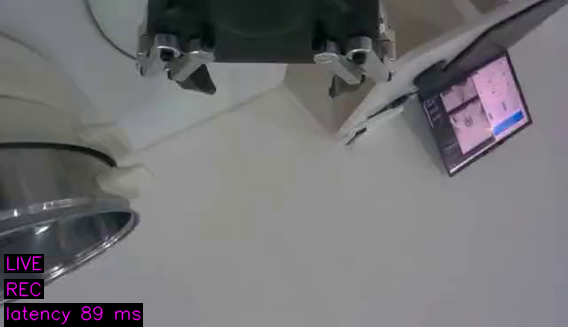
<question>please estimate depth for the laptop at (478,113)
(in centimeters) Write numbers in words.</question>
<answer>eighty-five centimetres</answer>
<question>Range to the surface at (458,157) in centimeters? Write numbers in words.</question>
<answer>eighty-two centimetres</answer>
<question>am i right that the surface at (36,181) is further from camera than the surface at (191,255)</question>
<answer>no</answer>
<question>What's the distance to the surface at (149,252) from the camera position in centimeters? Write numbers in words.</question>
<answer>sixty-three centimetres</answer>
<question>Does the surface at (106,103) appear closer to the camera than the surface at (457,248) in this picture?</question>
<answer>yes</answer>
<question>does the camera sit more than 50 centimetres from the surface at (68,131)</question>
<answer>no</answer>
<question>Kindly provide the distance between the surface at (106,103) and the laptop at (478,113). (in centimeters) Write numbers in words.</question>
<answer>ninety-four centimetres</answer>
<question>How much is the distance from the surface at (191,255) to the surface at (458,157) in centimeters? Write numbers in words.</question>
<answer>seventy-five centimetres</answer>
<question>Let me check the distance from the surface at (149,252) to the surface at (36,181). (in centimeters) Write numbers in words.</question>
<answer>forty-four centimetres</answer>
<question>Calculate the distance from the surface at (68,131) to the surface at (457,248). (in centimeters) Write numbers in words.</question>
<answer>eighty-six centimetres</answer>
